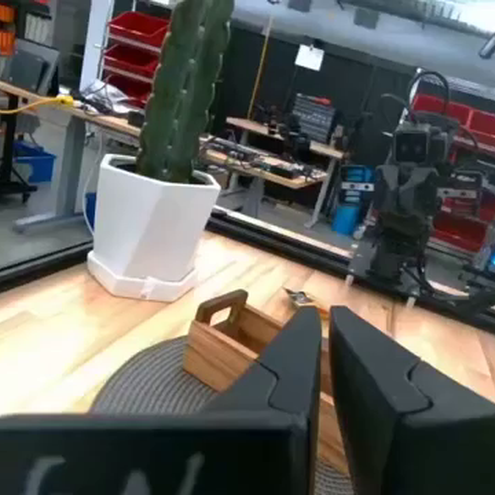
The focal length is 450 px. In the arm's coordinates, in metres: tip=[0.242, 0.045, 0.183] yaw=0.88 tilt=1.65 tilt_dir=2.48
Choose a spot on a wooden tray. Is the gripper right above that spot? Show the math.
Wooden tray: pixel (228, 343)
Going straight down, the gripper lands: below the picture
Error right in the picture ≈ -0.018 m
Error up in the picture ≈ 0.240 m
Picture right, in the arm's axes = (cos(yaw), sin(yaw)) = (cos(0.88), sin(0.88)) = (0.637, 0.771)
Picture up, in the arm's axes = (-sin(yaw), cos(yaw)) = (-0.771, 0.637)
Move = error right × picture right + error up × picture up = -0.018 × (0.637, 0.771) + 0.240 × (-0.771, 0.637) = (-0.197, 0.139) m
New position = tip + move = (0.242, 0.045) + (-0.197, 0.139) = (0.045, 0.184) m
Length of the move = √((-0.197)² + 0.139²) = 0.241 m
Lined up (within 0.02 m)? 0.241 ≥ 0.02, so no
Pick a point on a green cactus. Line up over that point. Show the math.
Green cactus: pixel (194, 46)
Going straight down, the gripper lands: below the picture
Error right in the picture ≈ -0.137 m
Error up in the picture ≈ 0.380 m
Picture right, in the arm's axes = (cos(yaw), sin(yaw)) = (cos(0.88), sin(0.88)) = (0.637, 0.771)
Picture up, in the arm's axes = (-sin(yaw), cos(yaw)) = (-0.771, 0.637)
Move = error right × picture right + error up × picture up = -0.137 × (0.637, 0.771) + 0.380 × (-0.771, 0.637) = (-0.380, 0.136) m
New position = tip + move = (0.242, 0.045) + (-0.380, 0.136) = (-0.138, 0.181) m
Length of the move = √((-0.380)² + 0.136²) = 0.404 m
Lined up already (within 0.02 m)? 0.404 ≥ 0.02, so no
